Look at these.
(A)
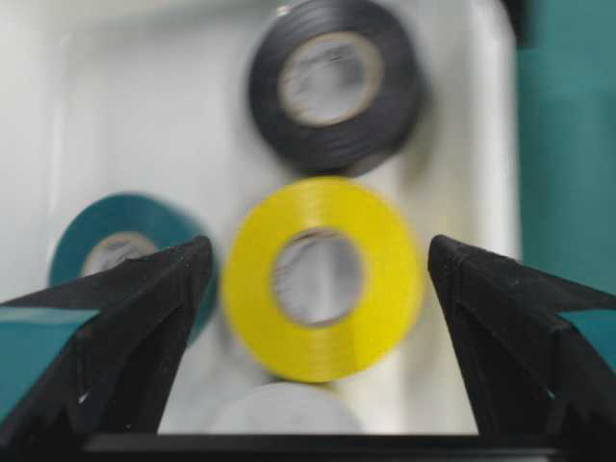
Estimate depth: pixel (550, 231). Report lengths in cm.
The range from the camera to pixel (550, 231) is 22.0 centimeters.

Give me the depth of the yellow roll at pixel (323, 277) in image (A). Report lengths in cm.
Measured from the camera, the yellow roll at pixel (323, 277) in image (A) is 23.7 centimeters away.

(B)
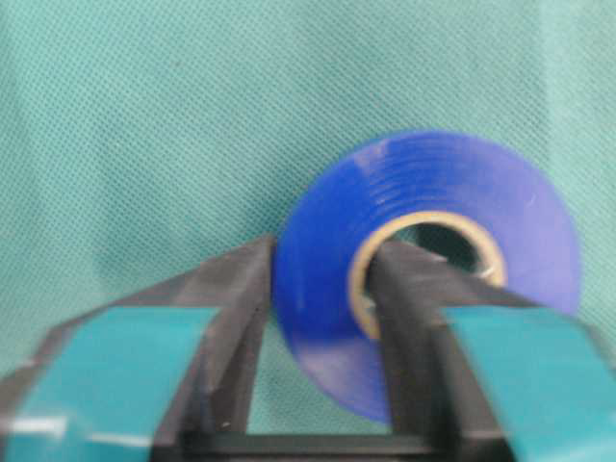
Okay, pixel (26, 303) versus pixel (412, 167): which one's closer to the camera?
Depth-wise, of pixel (26, 303) and pixel (412, 167), the nearer is pixel (412, 167).

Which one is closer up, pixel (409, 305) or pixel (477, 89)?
Depth-wise, of pixel (409, 305) and pixel (477, 89), the nearer is pixel (409, 305).

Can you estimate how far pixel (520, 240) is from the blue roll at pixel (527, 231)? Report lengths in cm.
Between the blue roll at pixel (527, 231) and pixel (520, 240), the distance is 0.3 centimeters.

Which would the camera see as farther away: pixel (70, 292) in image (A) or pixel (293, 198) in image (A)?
Given pixel (70, 292) in image (A) and pixel (293, 198) in image (A), the farther one from the lens is pixel (293, 198) in image (A).

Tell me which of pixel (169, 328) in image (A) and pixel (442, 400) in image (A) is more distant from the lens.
For pixel (169, 328) in image (A) versus pixel (442, 400) in image (A), the deeper object is pixel (442, 400) in image (A).

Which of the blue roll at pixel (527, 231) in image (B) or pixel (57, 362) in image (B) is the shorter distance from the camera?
Of the two, the blue roll at pixel (527, 231) in image (B) and pixel (57, 362) in image (B), the one nearest the camera is pixel (57, 362) in image (B).

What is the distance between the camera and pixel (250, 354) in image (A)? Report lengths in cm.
The camera sees pixel (250, 354) in image (A) at a depth of 24.2 centimeters.

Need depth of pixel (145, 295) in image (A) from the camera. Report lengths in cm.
The distance from the camera to pixel (145, 295) in image (A) is 12.3 centimeters.

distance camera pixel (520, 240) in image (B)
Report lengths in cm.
Along the camera's viewing axis, pixel (520, 240) in image (B) is 14.0 centimeters out.

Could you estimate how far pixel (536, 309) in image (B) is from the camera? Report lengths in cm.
From where the picture was taken, pixel (536, 309) in image (B) is about 10.1 centimeters away.

